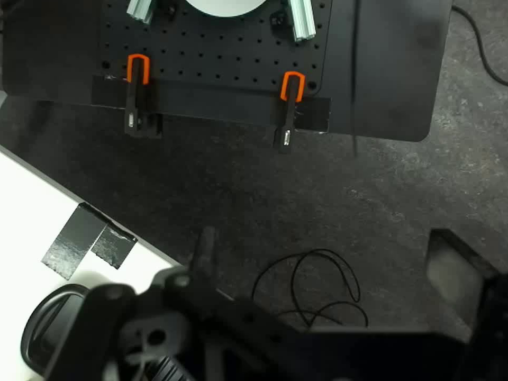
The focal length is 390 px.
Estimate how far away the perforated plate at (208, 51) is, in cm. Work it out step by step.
Physical size ≈ 30.0 cm
Opposite edges: (101, 31), (325, 48)
Size in the image = √((325 − 101)² + (48 − 31)²) = 225 px
Distance from the camera = focal length × physical size ÷ size in the image = 390 × 30.0 ÷ 225 = 52.0 cm
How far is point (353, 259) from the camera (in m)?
1.354
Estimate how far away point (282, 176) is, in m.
1.328
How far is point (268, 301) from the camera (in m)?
1.387
